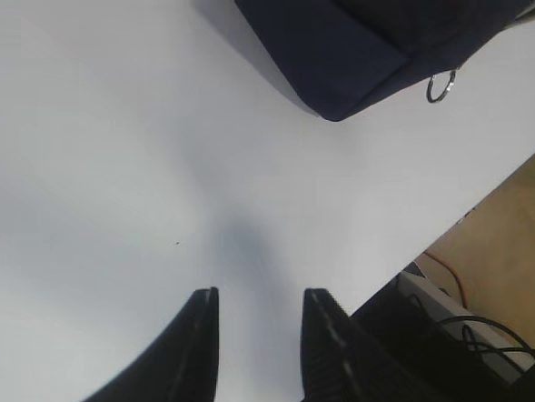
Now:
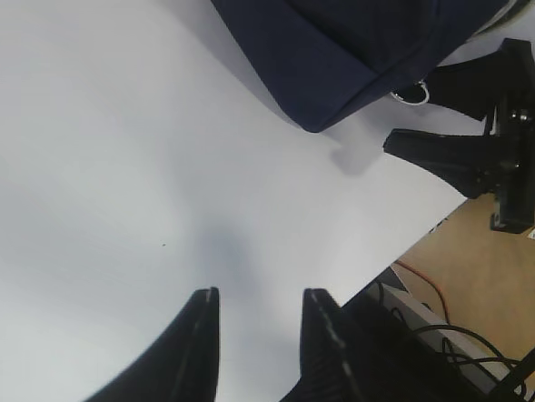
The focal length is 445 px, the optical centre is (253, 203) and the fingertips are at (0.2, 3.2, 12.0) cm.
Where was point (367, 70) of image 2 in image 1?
[397, 54]
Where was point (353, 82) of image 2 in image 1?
[381, 67]
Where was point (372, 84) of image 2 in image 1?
[402, 69]
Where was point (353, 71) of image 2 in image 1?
[383, 59]
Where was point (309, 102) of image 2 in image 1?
[331, 92]
